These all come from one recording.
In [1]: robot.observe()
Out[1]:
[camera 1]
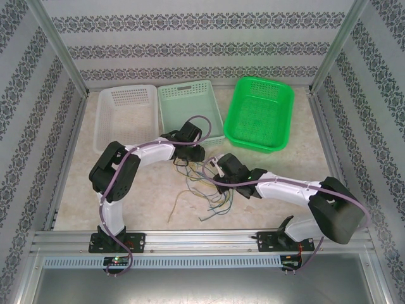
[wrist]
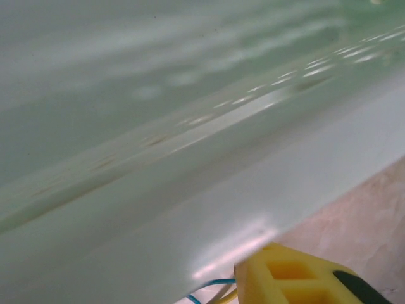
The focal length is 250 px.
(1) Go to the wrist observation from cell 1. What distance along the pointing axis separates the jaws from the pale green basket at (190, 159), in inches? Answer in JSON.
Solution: {"result_in": 1.3}
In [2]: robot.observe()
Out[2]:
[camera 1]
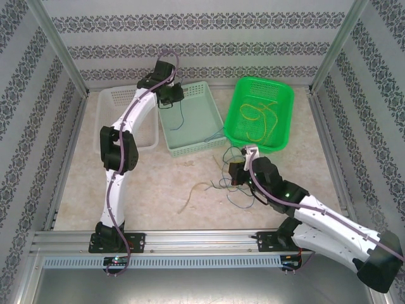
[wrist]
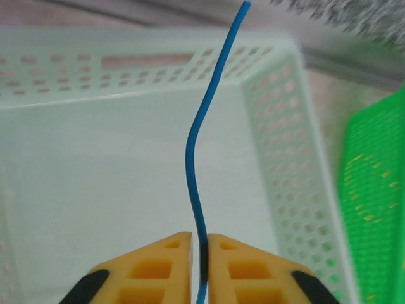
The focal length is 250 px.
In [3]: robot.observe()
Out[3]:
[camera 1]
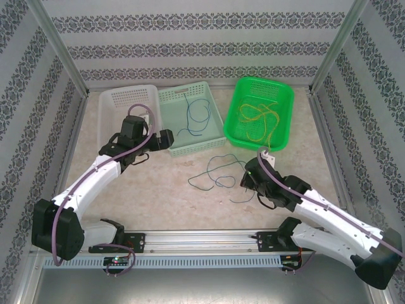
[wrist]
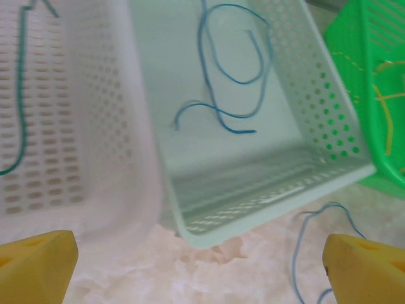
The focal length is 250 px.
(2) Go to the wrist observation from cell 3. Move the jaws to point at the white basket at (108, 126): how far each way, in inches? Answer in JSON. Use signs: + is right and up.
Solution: {"right_in": -2.9, "up_in": 0.2}
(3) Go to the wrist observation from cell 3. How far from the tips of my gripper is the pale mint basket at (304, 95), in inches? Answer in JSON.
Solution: {"result_in": 12.4}
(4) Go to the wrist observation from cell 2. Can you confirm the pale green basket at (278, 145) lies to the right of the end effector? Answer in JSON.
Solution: {"result": true}
